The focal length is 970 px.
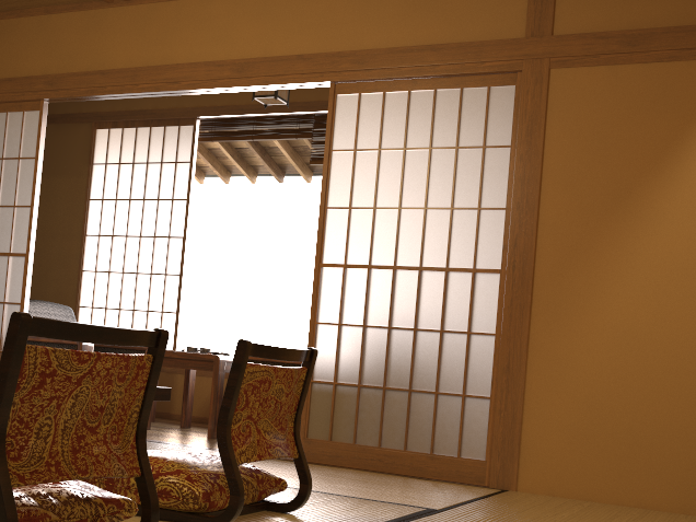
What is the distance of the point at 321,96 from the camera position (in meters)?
6.95

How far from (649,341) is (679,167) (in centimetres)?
76

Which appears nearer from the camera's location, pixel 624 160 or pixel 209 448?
pixel 624 160

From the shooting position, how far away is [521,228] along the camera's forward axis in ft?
14.9

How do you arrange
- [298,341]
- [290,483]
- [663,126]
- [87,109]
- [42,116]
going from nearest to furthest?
[290,483]
[663,126]
[42,116]
[87,109]
[298,341]

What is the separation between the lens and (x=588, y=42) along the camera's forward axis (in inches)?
178

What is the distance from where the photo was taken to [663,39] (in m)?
4.39

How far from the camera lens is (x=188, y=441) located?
537 cm

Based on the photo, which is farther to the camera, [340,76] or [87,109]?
[87,109]

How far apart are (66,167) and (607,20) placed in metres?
4.79

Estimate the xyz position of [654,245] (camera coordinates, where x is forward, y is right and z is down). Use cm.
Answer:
(429, 132, -6)

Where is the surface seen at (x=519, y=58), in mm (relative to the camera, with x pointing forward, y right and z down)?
(4635, 789, -933)

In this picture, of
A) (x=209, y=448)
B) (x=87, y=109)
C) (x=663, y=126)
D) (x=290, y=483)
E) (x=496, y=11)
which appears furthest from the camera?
(x=87, y=109)

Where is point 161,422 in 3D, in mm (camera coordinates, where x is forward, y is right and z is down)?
(6594, -1291, 1119)

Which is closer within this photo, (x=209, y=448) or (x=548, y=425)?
(x=548, y=425)

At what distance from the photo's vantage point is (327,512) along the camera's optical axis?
3204 millimetres

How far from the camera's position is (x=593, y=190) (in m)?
4.43

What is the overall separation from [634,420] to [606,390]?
0.17m

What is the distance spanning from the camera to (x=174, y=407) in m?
7.11

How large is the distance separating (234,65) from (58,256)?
3.19m

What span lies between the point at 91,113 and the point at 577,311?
188 inches

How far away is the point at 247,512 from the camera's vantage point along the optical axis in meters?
3.01

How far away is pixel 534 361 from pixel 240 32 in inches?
93.4
